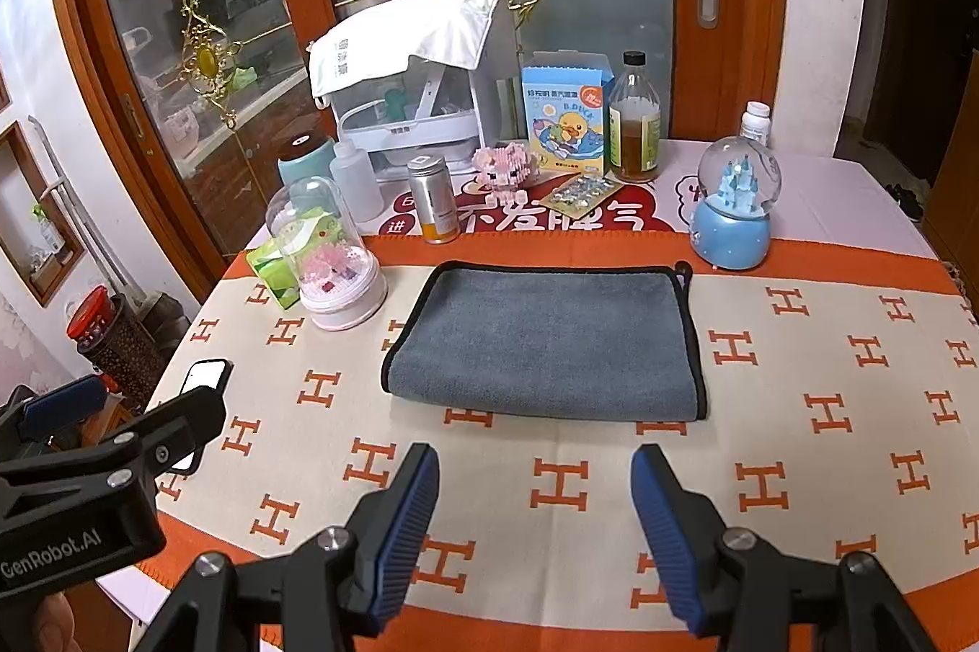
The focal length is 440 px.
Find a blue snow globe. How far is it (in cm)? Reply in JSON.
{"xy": [739, 175], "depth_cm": 42.5}
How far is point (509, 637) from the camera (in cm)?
27.0
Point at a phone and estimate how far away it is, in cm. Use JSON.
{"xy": [210, 374], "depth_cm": 44.8}
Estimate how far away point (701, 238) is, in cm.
47.8
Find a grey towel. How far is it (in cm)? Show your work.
Location: (595, 344)
Edge pixels: (396, 341), (696, 341)
Size in the image = 696 − 396 = 300 px
Physical size ≈ 30.0 cm
Distance from the camera = focal length × physical size ÷ size in the image = 440 × 30.0 ÷ 300 = 44.0 cm
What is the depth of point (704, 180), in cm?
45.1
